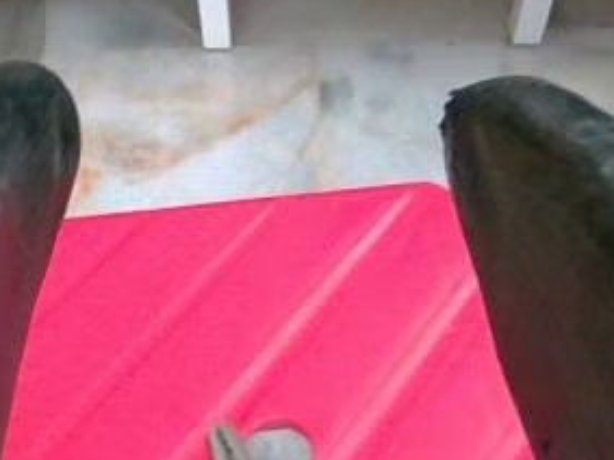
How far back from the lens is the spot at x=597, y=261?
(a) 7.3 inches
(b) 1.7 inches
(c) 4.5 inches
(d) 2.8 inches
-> d
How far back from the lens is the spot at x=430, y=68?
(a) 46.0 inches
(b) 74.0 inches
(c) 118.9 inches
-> a
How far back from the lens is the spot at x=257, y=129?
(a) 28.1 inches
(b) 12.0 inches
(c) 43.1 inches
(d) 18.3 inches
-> c
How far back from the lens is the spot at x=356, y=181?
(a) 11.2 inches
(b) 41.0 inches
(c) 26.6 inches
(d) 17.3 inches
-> b
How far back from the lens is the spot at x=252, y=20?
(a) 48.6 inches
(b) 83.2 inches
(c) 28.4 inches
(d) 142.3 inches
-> a
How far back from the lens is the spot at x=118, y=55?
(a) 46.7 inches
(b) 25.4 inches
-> a
